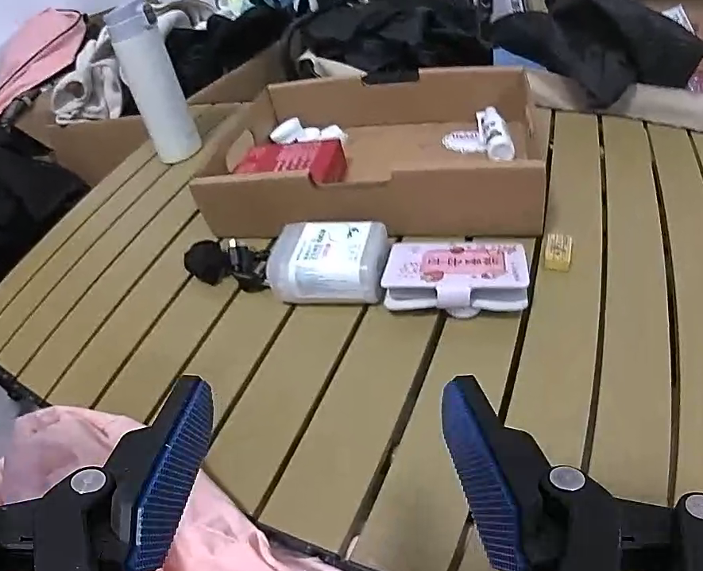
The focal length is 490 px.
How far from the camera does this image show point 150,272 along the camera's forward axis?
462mm

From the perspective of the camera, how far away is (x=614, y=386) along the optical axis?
28.7 cm

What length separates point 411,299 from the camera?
0.349 m

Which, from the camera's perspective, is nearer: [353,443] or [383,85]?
[353,443]

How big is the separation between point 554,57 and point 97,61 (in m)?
0.797

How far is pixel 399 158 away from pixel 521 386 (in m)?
0.298

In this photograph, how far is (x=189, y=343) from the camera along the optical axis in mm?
383

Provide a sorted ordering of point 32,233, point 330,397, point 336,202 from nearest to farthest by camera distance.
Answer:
point 330,397
point 336,202
point 32,233

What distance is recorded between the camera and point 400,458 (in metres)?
0.284

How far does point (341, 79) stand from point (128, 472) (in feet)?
1.770

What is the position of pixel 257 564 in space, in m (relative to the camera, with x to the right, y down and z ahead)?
(-0.046, 0.143, 0.217)

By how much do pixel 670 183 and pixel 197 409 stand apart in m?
0.488

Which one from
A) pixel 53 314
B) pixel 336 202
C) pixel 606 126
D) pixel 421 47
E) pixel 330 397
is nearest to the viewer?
pixel 330 397

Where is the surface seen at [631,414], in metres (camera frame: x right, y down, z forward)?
(0.180, 0.085, 0.269)

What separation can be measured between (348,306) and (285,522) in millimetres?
174

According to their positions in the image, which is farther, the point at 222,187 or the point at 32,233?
the point at 32,233

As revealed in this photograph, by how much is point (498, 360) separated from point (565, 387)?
0.165 feet

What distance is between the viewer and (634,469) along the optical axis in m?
0.244

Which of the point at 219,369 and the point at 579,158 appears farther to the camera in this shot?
the point at 579,158

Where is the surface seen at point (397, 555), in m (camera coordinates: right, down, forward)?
(0.027, 0.150, 0.241)

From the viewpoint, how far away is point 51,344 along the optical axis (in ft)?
1.360

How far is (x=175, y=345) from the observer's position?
385 mm

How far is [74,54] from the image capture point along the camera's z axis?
1181 mm
